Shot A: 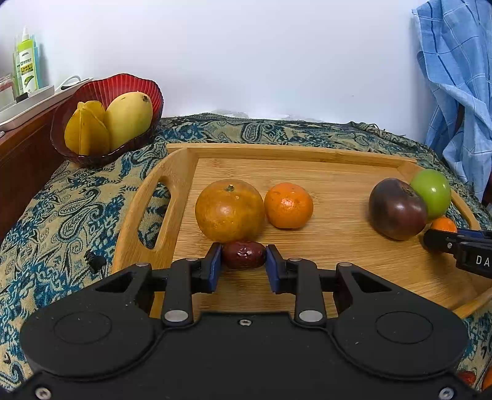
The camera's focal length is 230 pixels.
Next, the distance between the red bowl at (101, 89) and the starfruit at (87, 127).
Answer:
7.5 in
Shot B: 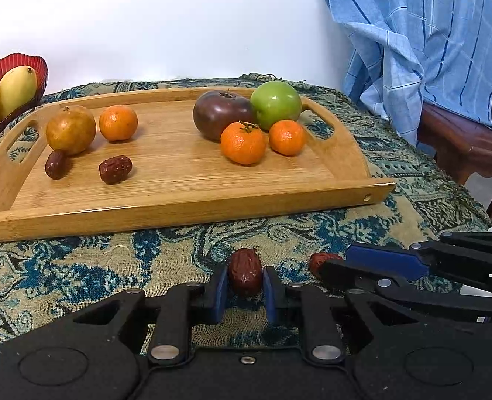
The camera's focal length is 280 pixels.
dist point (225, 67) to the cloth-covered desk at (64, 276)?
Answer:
24.7 in
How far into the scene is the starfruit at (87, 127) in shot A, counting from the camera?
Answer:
9.9 in
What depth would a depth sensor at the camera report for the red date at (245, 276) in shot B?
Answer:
5.7 in
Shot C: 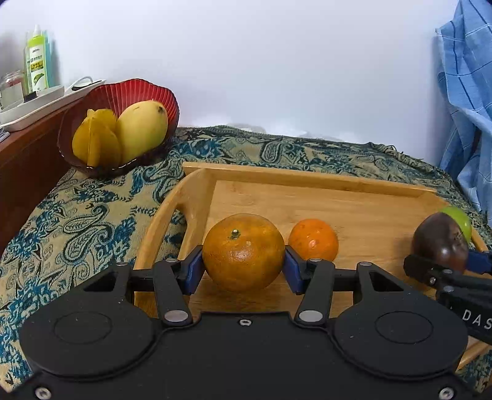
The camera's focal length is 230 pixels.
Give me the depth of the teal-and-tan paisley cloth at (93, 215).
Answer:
8.8 in
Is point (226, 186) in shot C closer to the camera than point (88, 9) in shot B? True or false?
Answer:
true
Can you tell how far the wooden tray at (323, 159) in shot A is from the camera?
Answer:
11.5 in
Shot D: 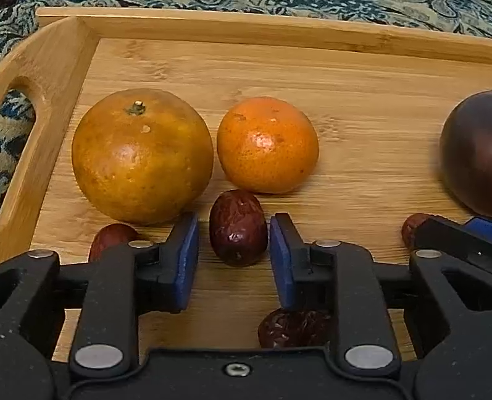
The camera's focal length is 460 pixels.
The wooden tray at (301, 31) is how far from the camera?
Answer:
10.6 in
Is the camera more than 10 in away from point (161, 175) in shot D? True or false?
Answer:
false
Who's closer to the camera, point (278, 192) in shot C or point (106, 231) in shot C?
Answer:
point (106, 231) in shot C
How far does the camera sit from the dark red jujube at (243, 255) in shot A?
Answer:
5.5 in
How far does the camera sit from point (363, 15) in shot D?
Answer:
13.5 in
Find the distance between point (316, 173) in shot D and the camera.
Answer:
8.2 in
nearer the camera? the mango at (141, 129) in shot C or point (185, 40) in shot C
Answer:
the mango at (141, 129) in shot C
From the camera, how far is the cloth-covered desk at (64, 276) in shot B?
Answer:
5.8 in
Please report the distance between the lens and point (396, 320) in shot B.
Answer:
2.9 in
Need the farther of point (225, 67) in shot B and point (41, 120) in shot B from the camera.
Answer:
point (225, 67) in shot B
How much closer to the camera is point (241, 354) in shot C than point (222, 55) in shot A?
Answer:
16.4 in
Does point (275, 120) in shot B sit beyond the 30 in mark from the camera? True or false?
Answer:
false
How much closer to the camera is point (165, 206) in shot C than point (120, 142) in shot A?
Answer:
4.8 in
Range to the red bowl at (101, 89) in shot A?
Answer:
14.7 in
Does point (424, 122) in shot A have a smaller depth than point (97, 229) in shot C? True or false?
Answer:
false
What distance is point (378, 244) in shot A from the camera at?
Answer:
7.3 in
